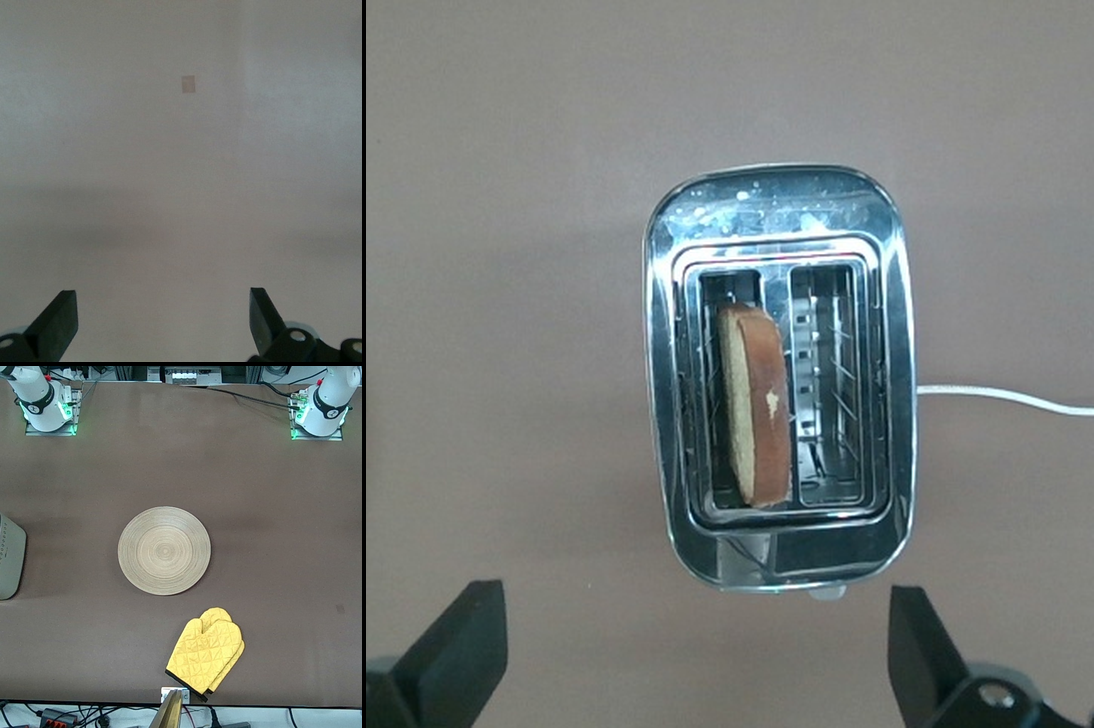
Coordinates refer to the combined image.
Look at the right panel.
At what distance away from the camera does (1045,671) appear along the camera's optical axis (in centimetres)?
58.1

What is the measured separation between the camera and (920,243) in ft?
1.78

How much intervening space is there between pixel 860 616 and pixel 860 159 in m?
0.40

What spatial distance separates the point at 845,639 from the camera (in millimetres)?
583

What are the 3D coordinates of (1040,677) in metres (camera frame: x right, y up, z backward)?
(0.283, -0.287, -0.582)

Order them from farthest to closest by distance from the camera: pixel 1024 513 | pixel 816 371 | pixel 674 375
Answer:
pixel 1024 513
pixel 816 371
pixel 674 375

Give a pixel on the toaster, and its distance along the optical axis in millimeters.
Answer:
[778, 224], 364 millimeters

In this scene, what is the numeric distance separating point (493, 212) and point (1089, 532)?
0.58m

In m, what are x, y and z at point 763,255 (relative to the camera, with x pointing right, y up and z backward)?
(0.019, 0.061, -0.367)

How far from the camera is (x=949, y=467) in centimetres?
56.2

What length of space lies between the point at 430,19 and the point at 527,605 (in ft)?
1.66

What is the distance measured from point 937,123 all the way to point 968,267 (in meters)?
0.12

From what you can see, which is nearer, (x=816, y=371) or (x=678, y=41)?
(x=816, y=371)

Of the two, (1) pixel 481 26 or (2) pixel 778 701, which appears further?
(2) pixel 778 701

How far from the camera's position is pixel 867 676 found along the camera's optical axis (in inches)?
23.08

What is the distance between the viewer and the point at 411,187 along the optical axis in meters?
0.55

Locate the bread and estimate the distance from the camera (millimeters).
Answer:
(758, 409), 319 millimeters

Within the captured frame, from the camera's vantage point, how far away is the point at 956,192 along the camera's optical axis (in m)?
0.54

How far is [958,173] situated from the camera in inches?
21.03
